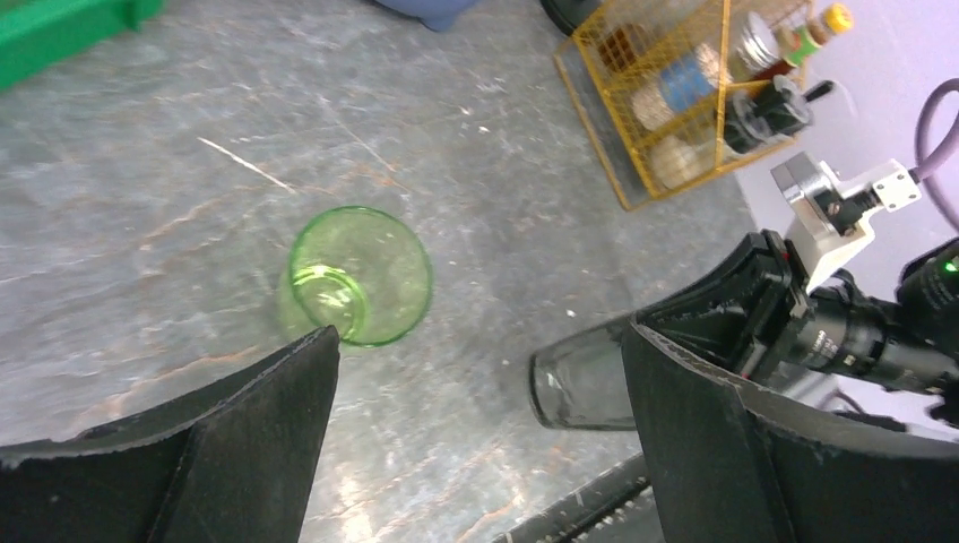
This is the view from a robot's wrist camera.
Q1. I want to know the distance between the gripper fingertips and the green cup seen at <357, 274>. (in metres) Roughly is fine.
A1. approx. 0.24 m

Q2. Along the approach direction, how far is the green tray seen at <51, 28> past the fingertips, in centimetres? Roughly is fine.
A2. approx. 19 cm

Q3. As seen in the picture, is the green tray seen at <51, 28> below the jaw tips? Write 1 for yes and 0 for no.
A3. 0

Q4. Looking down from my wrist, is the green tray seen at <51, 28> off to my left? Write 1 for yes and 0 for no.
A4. 1

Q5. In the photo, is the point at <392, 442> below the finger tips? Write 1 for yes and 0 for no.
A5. 1

